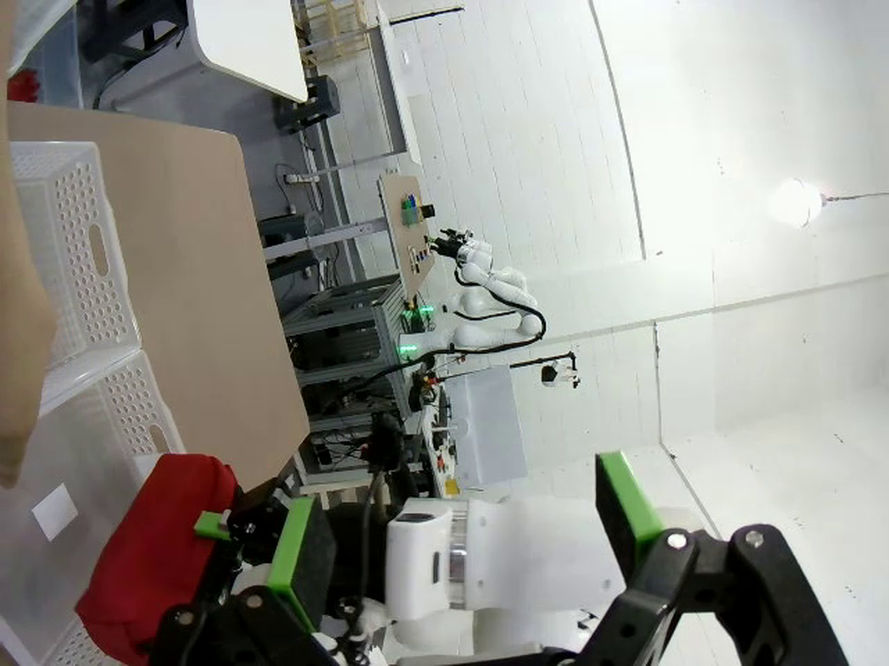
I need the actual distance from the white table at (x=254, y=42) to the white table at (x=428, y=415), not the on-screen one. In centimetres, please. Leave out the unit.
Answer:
186.1
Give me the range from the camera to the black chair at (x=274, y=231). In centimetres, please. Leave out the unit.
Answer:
266.1
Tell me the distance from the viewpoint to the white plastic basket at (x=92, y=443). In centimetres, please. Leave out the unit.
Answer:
41.8
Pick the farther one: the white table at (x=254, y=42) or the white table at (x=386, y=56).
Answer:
white table at (x=386, y=56)
